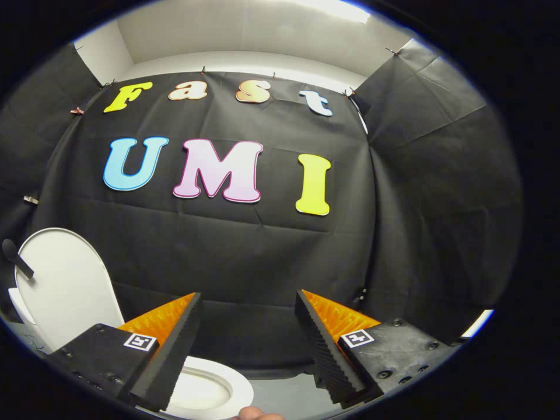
Prompt: From the camera's point of view, which is nearer: the spot at [248, 269] or the spot at [306, 140]?
Response: The spot at [248, 269].

Prompt: What depth would a depth sensor at the camera report for the spot at [107, 118]?
Response: 71.0 cm.

Prompt: The spot at [329, 221] is how far from the camera?
Response: 81.8 cm.

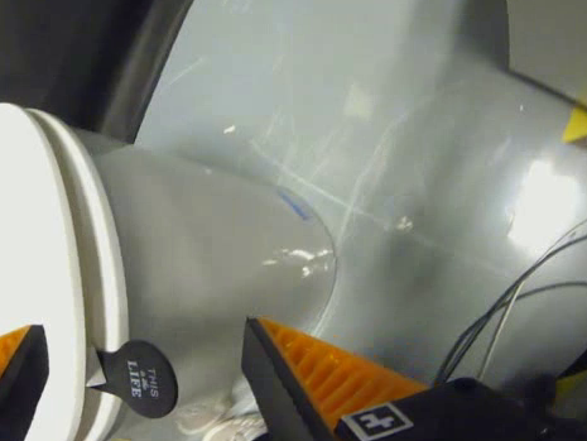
Prompt: From the camera's point of view, which is nearer: the spot at [460, 193] or the spot at [77, 57]?
Response: The spot at [460, 193].

Prompt: What depth would a depth sensor at the camera report for the spot at [393, 18]?
Response: 48.6 cm.

Prompt: The spot at [237, 73] is how far from the camera?
Response: 64.9 cm.

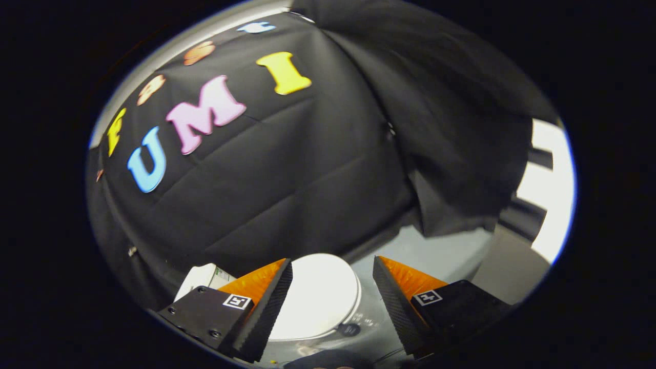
Prompt: From the camera's point of view, which is nearer: the spot at [307, 110] or the spot at [366, 190]?
Response: The spot at [307, 110].

Prompt: What depth would a depth sensor at the camera report for the black cloth wall seen at [287, 169]?
Response: 71.0 cm.

Prompt: The spot at [394, 226] is how far from the camera?
Response: 97.4 cm.

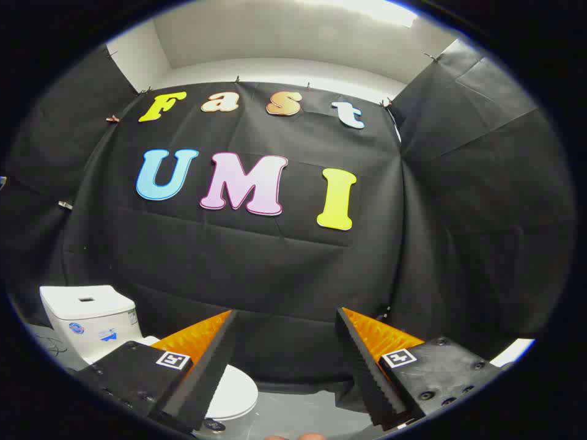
Prompt: What depth would a depth sensor at the camera report for the spot at [229, 188]?
Response: 85.4 cm.

Prompt: The spot at [424, 249] is how far from the camera?
Response: 69.7 cm.

